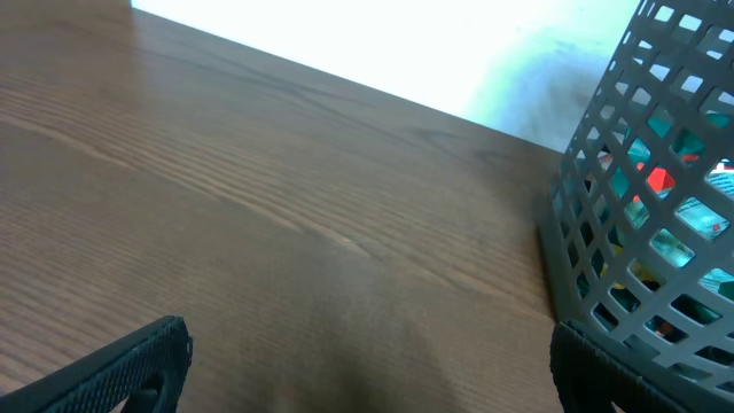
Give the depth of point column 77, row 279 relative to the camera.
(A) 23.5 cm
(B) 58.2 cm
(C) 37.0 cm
A
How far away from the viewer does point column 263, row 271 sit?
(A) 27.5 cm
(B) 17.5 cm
A
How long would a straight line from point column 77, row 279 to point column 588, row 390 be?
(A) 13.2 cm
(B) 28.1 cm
B
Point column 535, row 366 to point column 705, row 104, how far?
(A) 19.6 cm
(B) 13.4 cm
A
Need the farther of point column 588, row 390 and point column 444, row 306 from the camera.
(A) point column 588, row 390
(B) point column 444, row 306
B
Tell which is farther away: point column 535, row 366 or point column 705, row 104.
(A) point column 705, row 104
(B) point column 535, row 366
B
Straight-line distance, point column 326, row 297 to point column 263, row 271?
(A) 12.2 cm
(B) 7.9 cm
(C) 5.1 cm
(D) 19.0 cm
C
